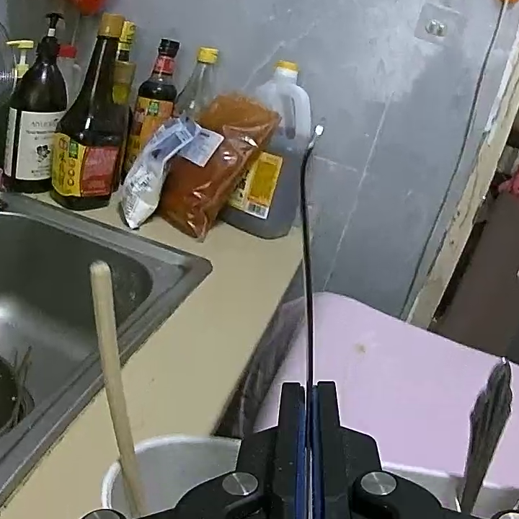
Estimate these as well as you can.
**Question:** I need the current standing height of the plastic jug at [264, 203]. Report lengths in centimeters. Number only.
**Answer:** 21.0

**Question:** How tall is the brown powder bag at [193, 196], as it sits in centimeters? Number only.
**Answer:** 17.0

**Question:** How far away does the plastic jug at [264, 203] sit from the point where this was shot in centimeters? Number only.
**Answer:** 61.1

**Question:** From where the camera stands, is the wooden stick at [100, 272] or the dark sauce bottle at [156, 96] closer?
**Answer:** wooden stick

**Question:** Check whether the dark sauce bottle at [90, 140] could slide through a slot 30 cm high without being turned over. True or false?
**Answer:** true

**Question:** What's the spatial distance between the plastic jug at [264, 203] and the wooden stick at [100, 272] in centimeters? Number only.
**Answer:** 52.9

